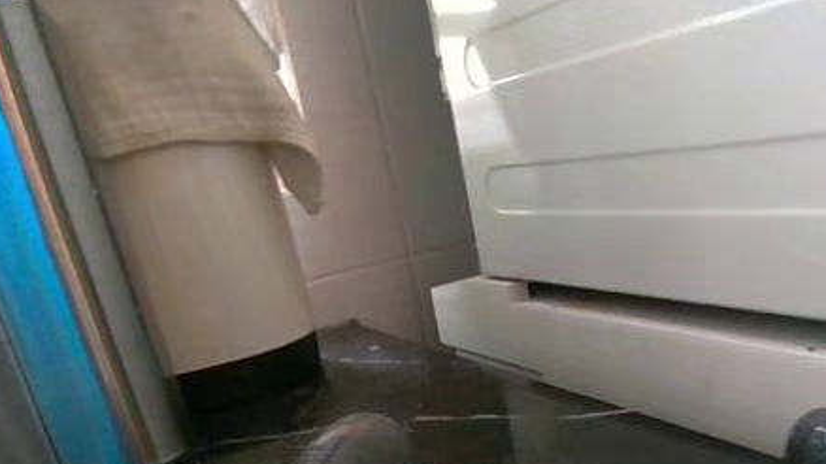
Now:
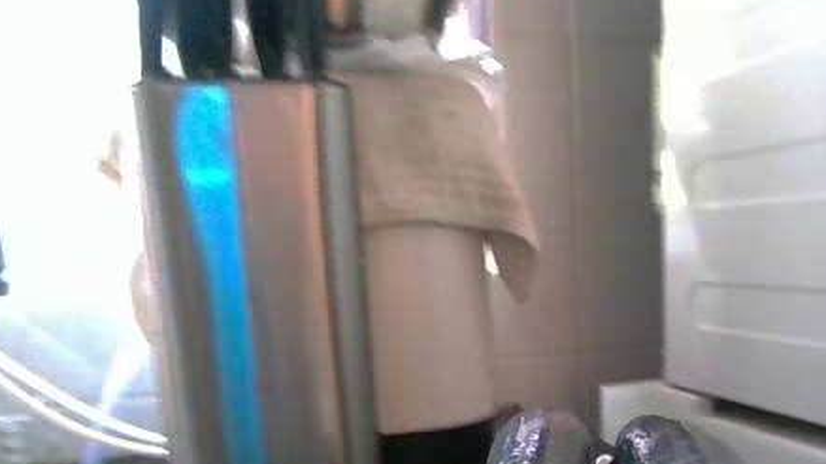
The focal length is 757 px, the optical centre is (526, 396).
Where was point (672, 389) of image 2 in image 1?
[490, 280]
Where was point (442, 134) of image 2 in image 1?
[186, 43]
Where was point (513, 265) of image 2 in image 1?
[299, 175]
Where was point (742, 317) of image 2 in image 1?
[532, 196]
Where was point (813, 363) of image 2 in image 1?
[597, 231]
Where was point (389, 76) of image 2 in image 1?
out of view
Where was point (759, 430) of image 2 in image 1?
[566, 307]
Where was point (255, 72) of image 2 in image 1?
out of view
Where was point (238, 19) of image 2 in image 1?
out of view
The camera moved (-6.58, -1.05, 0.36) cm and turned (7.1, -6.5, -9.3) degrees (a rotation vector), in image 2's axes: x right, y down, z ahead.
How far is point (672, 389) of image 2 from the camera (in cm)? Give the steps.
Same point in image 1: (490, 280)
Lens distortion: small
Without the rotation = (490, 280) rotated by (-7.1, 6.5, 9.3) degrees = (587, 377)
Parallax in x = 587 - 672 = -85 px
Pixels from centre = 587 - 526 = 61 px
Depth = (focal length · move right - pixels from centre · move ahead) / parallax = (757 · (-6.58) - 61 · 0.36) / (-85) = (-4981.06 - 21.96) / (-85) = -5003.02 / (-85) = 58.9 cm
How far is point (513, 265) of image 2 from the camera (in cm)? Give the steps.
Same point in image 1: (299, 175)
Lens distortion: small
Without the rotation = (299, 175) rotated by (-7.1, 6.5, 9.3) degrees = (424, 253)
Parallax in x = 424 - 513 = -89 px
Pixels from centre = 424 - 526 = -102 px
Depth = (focal length · move right - pixels from centre · move ahead) / parallax = (757 · (-6.58) - (-102) · 0.36) / (-89) = (-4981.06 - (-36.72)) / (-89) = -4944.34 / (-89) = 55.6 cm
